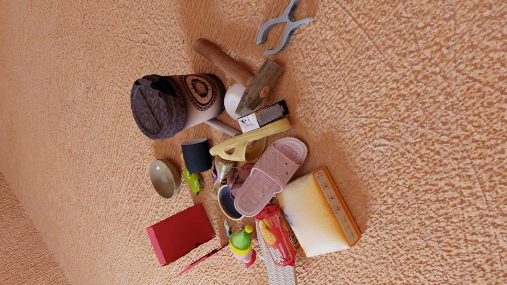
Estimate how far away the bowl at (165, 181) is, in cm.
132.9
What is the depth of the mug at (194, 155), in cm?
116.6
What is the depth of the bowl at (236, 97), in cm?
99.3
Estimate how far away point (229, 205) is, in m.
1.07
